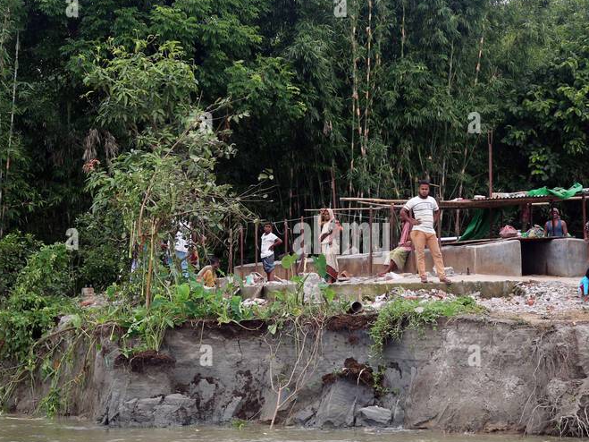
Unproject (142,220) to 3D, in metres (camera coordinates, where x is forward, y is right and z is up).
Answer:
(14.07, -2.13, 0.00)

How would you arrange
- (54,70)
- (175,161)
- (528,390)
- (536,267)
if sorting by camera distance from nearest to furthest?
(528,390), (175,161), (536,267), (54,70)

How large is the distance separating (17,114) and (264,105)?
5168mm

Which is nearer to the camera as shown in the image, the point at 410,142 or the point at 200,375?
the point at 200,375

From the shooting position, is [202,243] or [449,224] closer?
[202,243]

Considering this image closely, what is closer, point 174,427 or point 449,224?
point 174,427

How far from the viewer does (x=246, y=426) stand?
12.5 metres

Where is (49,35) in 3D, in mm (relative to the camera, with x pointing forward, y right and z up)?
(22175, -5332, 4031)

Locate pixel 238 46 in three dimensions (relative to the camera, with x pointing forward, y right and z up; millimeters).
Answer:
(22091, -1225, 3805)

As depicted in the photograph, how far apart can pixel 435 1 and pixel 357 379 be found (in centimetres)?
1345

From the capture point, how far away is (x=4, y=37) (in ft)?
67.4

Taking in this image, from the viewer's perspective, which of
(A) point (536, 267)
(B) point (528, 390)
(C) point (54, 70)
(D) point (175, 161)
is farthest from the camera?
(C) point (54, 70)

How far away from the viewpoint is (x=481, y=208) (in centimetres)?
2036

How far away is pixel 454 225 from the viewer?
2570 cm

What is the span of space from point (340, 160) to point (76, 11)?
709cm

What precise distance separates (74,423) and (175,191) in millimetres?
3477

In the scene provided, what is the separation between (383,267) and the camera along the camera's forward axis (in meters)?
18.2

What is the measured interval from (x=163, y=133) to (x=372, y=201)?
15.8 ft

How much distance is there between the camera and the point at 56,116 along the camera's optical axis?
22.0m

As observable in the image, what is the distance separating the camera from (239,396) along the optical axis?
12.9m

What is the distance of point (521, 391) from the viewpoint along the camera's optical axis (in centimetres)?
1179

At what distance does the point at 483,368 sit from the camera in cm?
1204

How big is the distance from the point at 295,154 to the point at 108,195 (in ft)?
32.7
